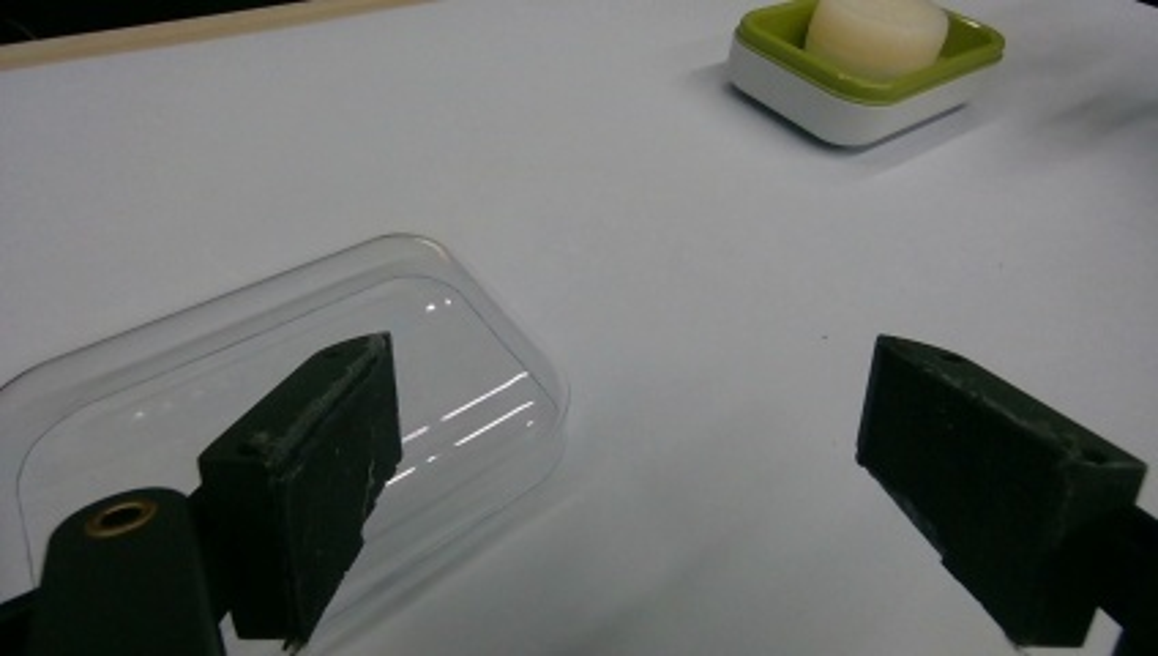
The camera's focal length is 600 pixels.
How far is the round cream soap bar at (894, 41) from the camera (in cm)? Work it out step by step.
True size ≈ 6.4 cm
Endpoints: (807, 41), (943, 41)
Size in the image = 943 − 807 = 136 px
Depth = focal length × true size / size in the image = 600 × 6.4 / 136 = 28.2 cm
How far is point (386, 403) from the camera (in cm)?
9.4
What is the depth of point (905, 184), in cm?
27.6
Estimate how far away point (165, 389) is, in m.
0.18
